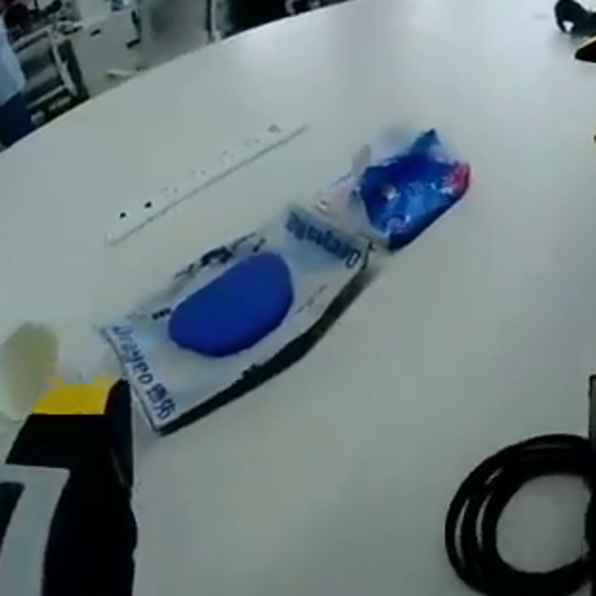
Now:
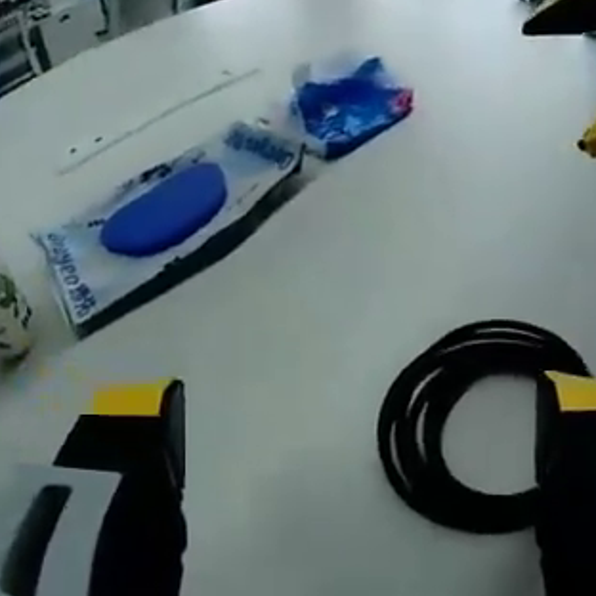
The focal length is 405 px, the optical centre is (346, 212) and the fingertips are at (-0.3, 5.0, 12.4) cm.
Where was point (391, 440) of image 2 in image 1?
[457, 535]
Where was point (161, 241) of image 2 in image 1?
[233, 343]
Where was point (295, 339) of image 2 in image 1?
[371, 447]
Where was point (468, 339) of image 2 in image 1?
[521, 454]
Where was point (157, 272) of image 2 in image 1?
[235, 379]
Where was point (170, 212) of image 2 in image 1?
[239, 311]
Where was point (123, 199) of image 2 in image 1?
[186, 287]
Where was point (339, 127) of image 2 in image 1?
[400, 213]
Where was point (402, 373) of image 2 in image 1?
[467, 479]
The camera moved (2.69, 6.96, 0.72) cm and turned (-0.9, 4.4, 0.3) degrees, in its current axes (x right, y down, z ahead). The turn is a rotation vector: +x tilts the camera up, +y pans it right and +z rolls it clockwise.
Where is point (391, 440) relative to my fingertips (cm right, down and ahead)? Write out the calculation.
In image 1: (457, 535)
Lens distortion: too large to triangulate
Depth ≈ 16.0 cm
Right of the camera ≈ 2.0 cm
Down from the camera ≈ 10.2 cm
From the fingertips = (right, down, depth) - fingertips = (2.0, 10.2, 16.0) - (-0.3, 5.0, 12.4) = (2.3, 5.2, 3.6) cm
Is that point where the fingertips would close? no
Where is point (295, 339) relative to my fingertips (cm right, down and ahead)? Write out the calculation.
In image 1: (371, 447)
Lens distortion: too large to triangulate
Depth ≈ 21.0 cm
Right of the camera ≈ -2.8 cm
Down from the camera ≈ 6.8 cm
From the fingertips = (right, down, depth) - fingertips = (-2.8, 6.8, 21.0) - (-0.3, 5.0, 12.4) = (-2.5, 1.8, 8.6) cm
Is that point where the fingertips would close? no
